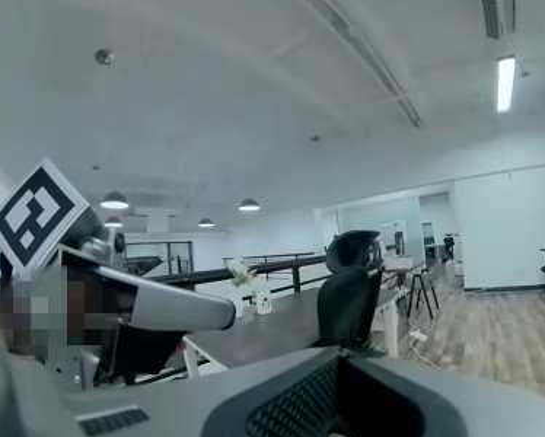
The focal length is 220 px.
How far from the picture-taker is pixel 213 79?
2.818 m

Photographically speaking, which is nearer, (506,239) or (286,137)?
(506,239)

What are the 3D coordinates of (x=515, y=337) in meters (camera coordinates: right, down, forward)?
(2.170, 1.114, 1.040)

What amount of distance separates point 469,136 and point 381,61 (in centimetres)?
213.6

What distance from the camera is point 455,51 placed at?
1712mm

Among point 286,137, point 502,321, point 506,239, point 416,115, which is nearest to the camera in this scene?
point 502,321

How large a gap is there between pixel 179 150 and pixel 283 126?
84.22 inches

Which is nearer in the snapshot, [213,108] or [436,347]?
[436,347]

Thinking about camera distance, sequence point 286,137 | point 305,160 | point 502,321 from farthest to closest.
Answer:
point 305,160 > point 286,137 > point 502,321

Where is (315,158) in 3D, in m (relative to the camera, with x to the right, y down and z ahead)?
(0.970, -1.452, 5.124)

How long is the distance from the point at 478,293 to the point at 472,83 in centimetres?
339.3

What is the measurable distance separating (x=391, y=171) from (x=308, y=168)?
2.080 metres

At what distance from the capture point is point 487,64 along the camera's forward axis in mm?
1640

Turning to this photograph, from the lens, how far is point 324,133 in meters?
4.156

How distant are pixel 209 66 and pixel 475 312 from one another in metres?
4.630

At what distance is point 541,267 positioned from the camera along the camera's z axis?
165.0 cm

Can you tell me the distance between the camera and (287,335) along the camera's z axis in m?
0.830

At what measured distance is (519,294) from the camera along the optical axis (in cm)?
177.3

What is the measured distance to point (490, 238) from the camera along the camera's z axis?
237.4 centimetres

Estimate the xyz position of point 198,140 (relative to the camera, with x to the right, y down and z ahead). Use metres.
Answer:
(-1.433, -1.466, 4.253)

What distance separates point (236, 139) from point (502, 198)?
4826 millimetres

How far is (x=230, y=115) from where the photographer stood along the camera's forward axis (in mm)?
3622

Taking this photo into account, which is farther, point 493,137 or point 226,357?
point 493,137
